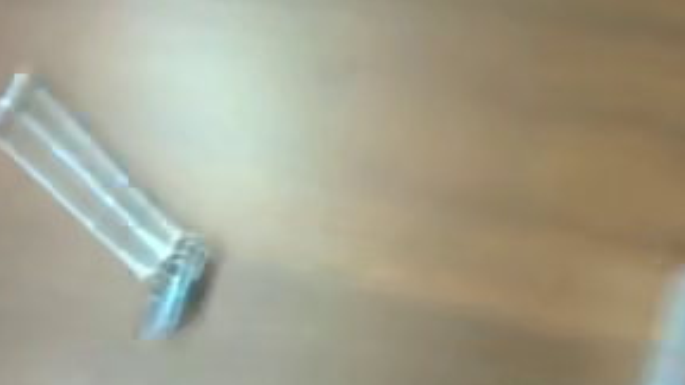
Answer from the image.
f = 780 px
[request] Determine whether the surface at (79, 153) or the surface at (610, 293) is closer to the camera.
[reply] The surface at (610, 293)
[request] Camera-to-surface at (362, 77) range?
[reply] ~0.380 meters
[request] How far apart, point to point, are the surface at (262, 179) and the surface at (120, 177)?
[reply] ~0.070 meters
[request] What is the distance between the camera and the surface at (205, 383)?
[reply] ~0.390 meters
